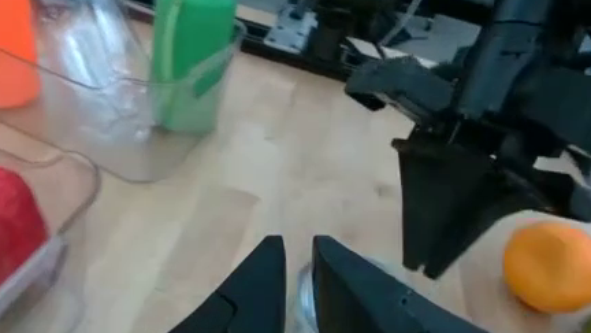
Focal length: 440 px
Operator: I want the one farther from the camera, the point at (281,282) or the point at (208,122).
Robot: point at (208,122)
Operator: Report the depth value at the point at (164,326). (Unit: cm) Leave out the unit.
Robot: 28.0
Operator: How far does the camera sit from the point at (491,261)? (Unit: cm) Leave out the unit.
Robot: 41.3
